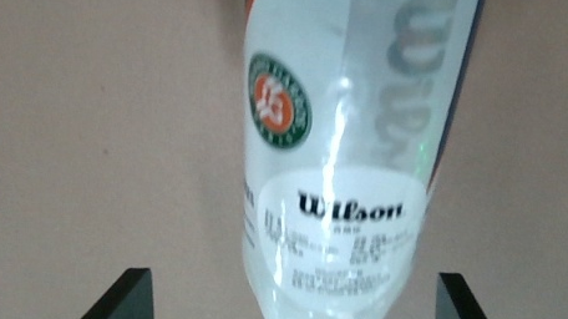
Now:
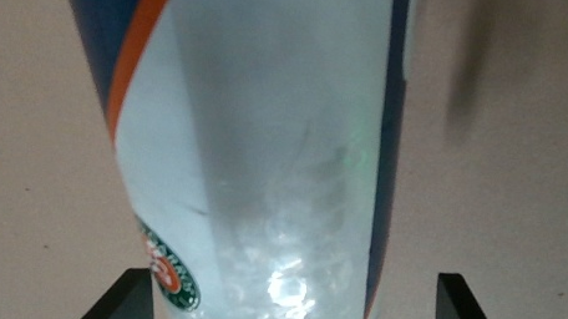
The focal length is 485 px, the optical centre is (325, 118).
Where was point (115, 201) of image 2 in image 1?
[183, 105]
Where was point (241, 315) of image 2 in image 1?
[340, 148]
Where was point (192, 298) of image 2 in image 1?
[301, 132]
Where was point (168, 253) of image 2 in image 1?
[291, 84]
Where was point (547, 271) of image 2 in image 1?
[562, 205]
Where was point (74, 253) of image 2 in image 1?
[131, 160]
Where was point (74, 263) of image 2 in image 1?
[128, 172]
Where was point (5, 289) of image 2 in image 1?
[54, 198]
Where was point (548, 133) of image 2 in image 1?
out of view
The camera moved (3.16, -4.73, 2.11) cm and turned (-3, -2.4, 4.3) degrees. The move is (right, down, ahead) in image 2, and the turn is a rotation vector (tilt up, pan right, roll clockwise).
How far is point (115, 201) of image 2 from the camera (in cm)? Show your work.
Match in image 1: (183, 105)
Lens distortion: small
Without the rotation = (183, 105) rotated by (3, 2.4, -4.3) degrees = (203, 90)
Shift in y = 90 − 201 = -111 px
Pixels from centre = 90 − 118 = -28 px
Depth = (focal length × move down − pixels from centre × move ahead) / shift = (485 × (-4.73) − (-28) × 2.11) / (-111) = (-2294.05 − (-59.08)) / (-111) = -2234.97 / (-111) = 20.1 cm
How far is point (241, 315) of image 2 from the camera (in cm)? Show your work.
Match in image 1: (340, 148)
Lens distortion: small
Without the rotation = (340, 148) rotated by (3, 2.4, -4.3) degrees = (362, 121)
Shift in y = 121 − 315 = -194 px
Pixels from centre = 121 − 118 = 3 px
Depth = (focal length × move down − pixels from centre × move ahead) / shift = (485 × (-4.73) − 3 × 2.11) / (-194) = (-2294.05 − 6.33) / (-194) = -2300.38 / (-194) = 11.9 cm
